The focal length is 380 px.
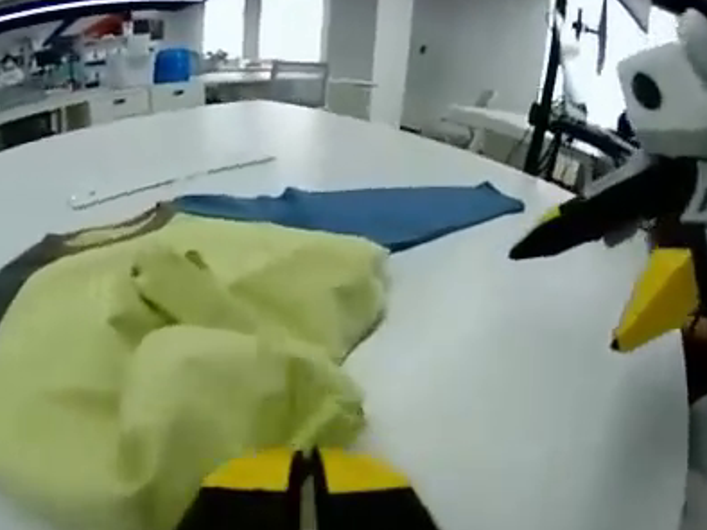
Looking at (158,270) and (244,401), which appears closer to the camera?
(244,401)

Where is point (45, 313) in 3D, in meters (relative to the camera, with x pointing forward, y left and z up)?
(0.184, 0.198, -0.029)

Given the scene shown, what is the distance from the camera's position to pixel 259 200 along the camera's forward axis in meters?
0.386

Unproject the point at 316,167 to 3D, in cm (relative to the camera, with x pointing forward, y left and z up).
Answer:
(51.7, 4.9, 13.6)

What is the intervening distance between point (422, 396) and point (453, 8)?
571.7cm

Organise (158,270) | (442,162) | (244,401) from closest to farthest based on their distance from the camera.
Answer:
1. (244,401)
2. (158,270)
3. (442,162)

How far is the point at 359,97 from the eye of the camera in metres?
3.906

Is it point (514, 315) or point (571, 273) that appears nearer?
point (514, 315)

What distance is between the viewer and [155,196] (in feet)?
1.241

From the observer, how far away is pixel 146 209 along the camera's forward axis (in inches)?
13.71

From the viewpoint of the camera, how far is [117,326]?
0.162 meters

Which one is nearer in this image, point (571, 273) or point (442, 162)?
point (571, 273)

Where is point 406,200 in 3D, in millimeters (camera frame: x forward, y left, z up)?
(447, -64, 77)

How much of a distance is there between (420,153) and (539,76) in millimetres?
4658

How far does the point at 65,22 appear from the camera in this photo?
4176 mm

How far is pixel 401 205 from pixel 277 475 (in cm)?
36.9

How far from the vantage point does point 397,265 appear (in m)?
0.313

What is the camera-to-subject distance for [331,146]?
647mm

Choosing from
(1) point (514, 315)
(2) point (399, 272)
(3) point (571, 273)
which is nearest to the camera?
(1) point (514, 315)

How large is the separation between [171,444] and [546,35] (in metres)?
5.431

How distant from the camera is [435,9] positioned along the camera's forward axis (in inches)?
175.80

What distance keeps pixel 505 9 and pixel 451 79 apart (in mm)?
1366

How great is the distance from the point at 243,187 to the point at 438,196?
245 mm
